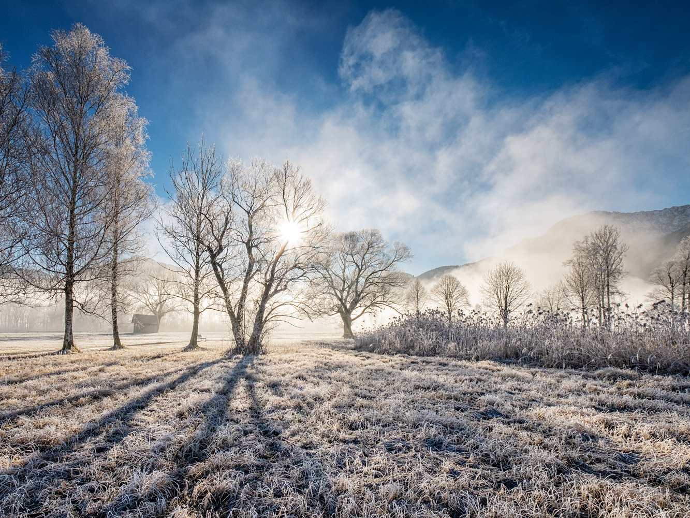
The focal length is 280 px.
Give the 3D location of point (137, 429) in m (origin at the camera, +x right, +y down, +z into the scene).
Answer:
(-2.18, 1.78, 2.85)

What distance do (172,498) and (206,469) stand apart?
296mm

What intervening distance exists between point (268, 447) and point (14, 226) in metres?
9.55

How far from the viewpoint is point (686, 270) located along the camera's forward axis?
943 inches

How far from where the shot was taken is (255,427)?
9.67 feet

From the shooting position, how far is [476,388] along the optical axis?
14.7 ft

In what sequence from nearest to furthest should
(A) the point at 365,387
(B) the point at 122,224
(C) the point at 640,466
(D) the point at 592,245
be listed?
(C) the point at 640,466 < (A) the point at 365,387 < (B) the point at 122,224 < (D) the point at 592,245

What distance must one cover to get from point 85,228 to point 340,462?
39.6 ft

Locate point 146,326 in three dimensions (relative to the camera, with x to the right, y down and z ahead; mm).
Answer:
(-26500, 8919, 36155)

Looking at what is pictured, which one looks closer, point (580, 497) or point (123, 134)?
point (580, 497)

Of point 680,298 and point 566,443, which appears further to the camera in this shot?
point 680,298

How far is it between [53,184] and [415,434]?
42.6 ft

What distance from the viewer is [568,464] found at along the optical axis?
2210 millimetres

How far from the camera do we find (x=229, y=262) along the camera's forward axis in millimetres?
11362

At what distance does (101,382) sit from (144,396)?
5.59 feet

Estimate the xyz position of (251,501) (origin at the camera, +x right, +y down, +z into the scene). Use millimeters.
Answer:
(-612, 1567, 1780)

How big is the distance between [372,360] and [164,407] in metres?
5.60

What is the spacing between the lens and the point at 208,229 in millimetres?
11123

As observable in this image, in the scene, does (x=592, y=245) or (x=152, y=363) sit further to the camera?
(x=592, y=245)

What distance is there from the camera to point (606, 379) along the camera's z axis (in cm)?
504

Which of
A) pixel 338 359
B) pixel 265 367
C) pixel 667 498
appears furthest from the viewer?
pixel 338 359

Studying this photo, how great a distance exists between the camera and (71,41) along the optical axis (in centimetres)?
1026

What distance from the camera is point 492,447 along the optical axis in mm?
2436
